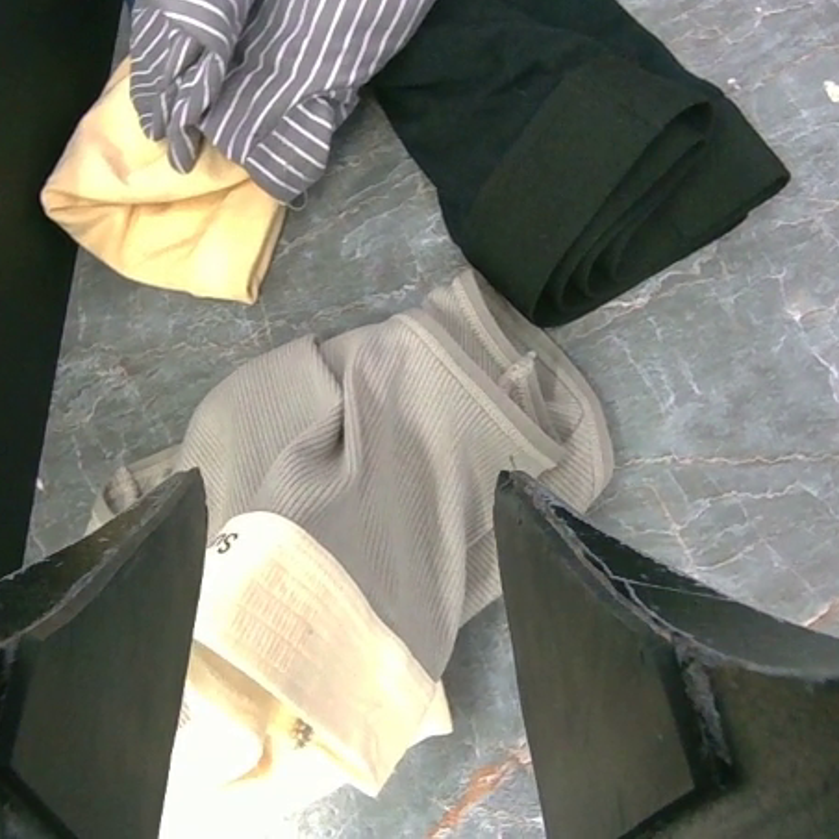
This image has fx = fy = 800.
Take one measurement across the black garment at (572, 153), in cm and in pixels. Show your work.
Actual size ~ 12.2 cm
Opposite edges: (436, 6), (674, 262)
Size in the image = sqrt((674 - 436)**2 + (262 - 6)**2) = 350 px
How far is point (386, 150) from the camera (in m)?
0.320
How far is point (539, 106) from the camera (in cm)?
25.7
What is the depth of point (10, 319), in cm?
30.4
